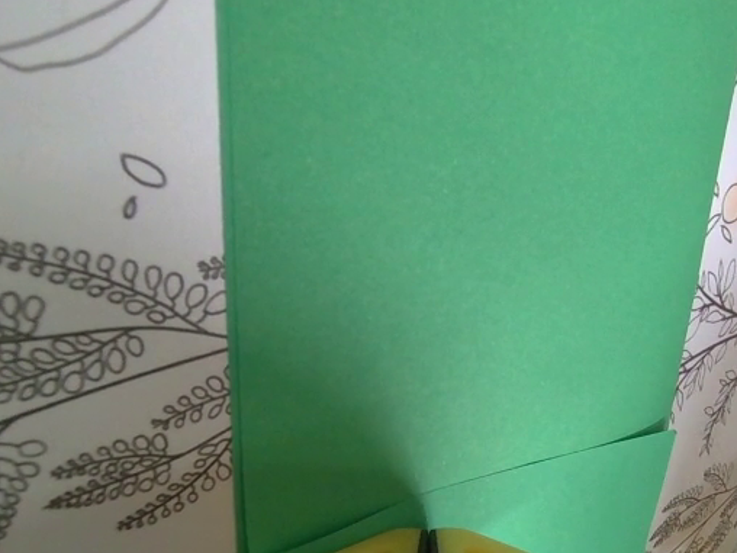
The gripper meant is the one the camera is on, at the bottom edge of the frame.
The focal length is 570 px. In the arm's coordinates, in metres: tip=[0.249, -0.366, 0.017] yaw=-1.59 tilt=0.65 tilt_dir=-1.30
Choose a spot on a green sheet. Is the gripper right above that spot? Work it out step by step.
Green sheet: pixel (467, 177)
Going straight down, the gripper lands at: (422, 547)
Gap right in the image ≈ 0.007 m
Gap up in the image ≈ 0.059 m
Image right, in the arm's axes = (cos(yaw), sin(yaw)) = (cos(-1.59), sin(-1.59)) = (-0.019, -1.000)
Image up, in the arm's axes = (-sin(yaw), cos(yaw)) = (1.000, -0.019)
Move = gap right × image right + gap up × image up = 0.007 × (-0.019, -1.000) + 0.059 × (1.000, -0.019) = (0.059, -0.008) m
Goal = tip + move = (0.249, -0.366) + (0.059, -0.008) = (0.308, -0.374) m
Length of the move = √(0.059² + (-0.008)²) = 0.060 m
Lined up (within 0.02 m)? 0.060 ≥ 0.02, so no
